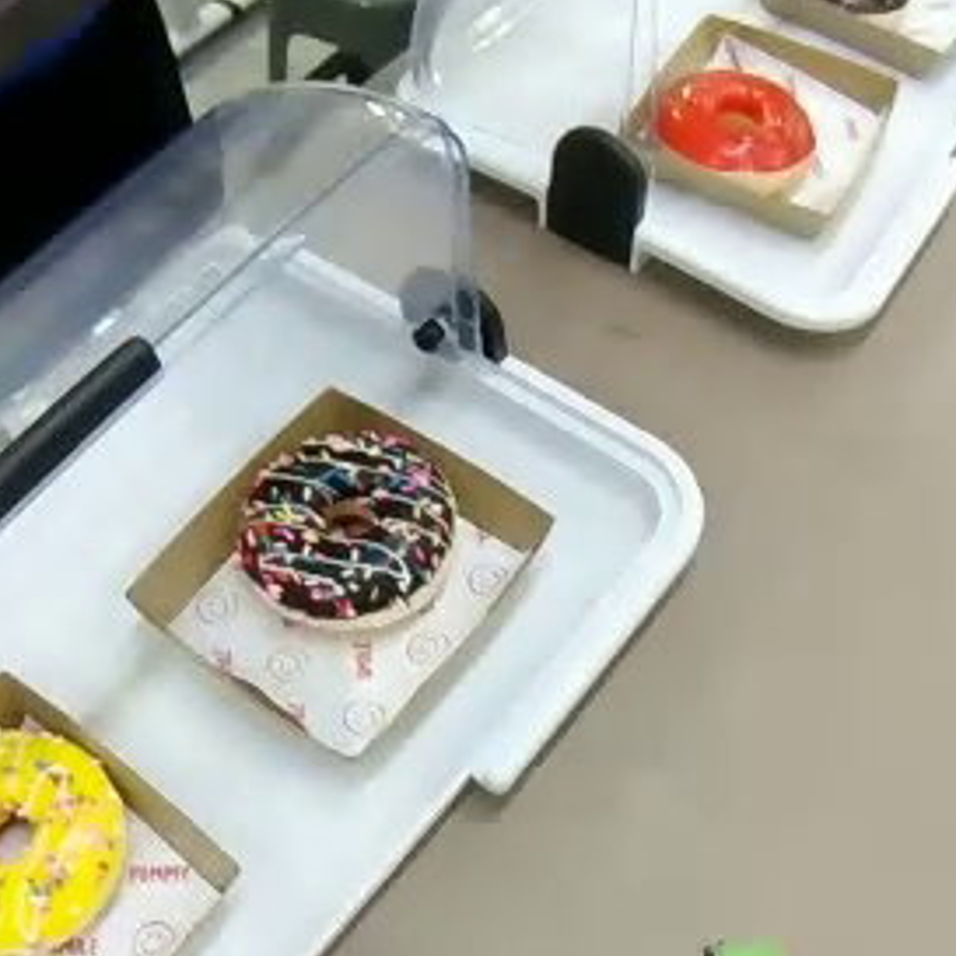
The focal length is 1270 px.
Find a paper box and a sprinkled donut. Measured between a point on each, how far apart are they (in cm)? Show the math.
Paper box: at (348, 688), depth: about 54.1 cm
Sprinkled donut: at (348, 520), depth: about 55.1 cm
Offset in the image plane: about 7.3 cm
Depth offset = 55.1 - 54.1 = 1.0 cm
Distance = sqrt(offset in the image plane^2 + depth offset^2) = sqrt(7.3^2 + 1.0^2) = 7.4 cm
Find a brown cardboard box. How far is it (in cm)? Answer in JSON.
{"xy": [870, 89], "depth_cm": 66.4}
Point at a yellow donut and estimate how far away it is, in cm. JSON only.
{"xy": [12, 775], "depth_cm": 50.4}
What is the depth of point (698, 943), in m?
0.477
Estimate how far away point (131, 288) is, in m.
0.410
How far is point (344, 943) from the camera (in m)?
0.495
